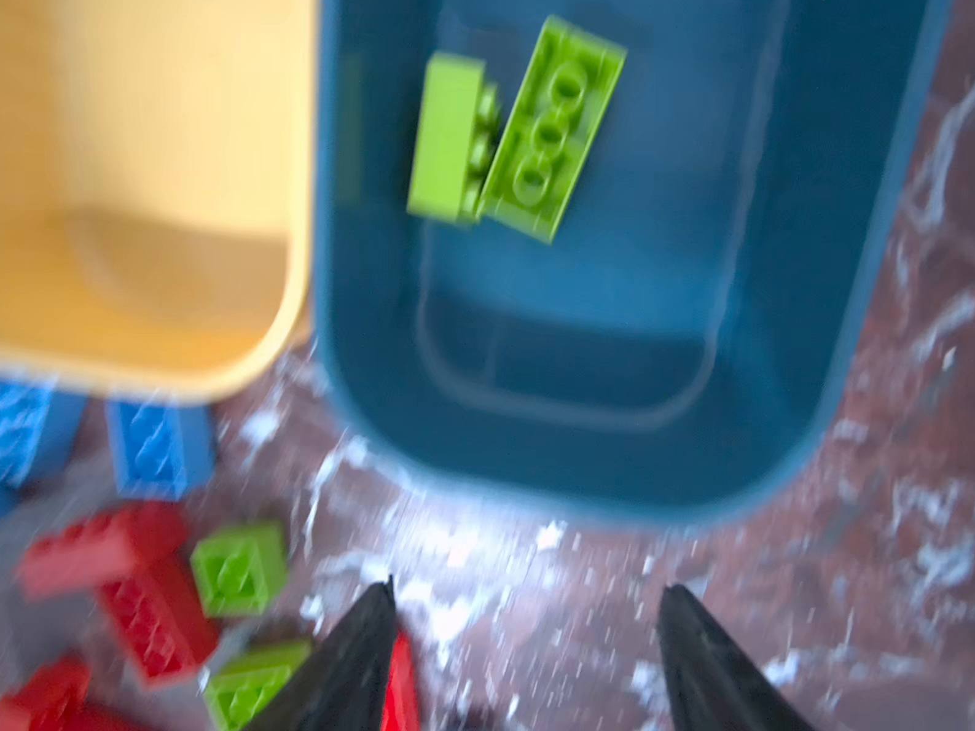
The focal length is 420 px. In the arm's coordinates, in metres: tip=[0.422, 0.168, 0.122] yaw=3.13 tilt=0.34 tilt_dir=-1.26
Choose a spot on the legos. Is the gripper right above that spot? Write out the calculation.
Legos: pixel (545, 134)
Where the gripper would land: (530, 507)
Offset right in the image: about 0.002 m
Offset up in the image: about 0.122 m
Image right, in the arm's axes = (cos(yaw), sin(yaw)) = (cos(3.13), sin(3.13)) = (-1.000, 0.012)
Image up, in the arm's axes = (-sin(yaw), cos(yaw)) = (-0.012, -1.000)
Move = offset right * image right + offset up * image up = 0.002 * (-1.000, 0.012) + 0.122 * (-0.012, -1.000) = (-0.003, -0.122) m
New position = tip + move = (0.422, 0.168) + (-0.003, -0.122) = (0.419, 0.046) m
Distance to move = sqrt((-0.003)^2 + (-0.122)^2) = 0.122 m
Lined up (within 0.02 m)? 0.122 >= 0.02, so no
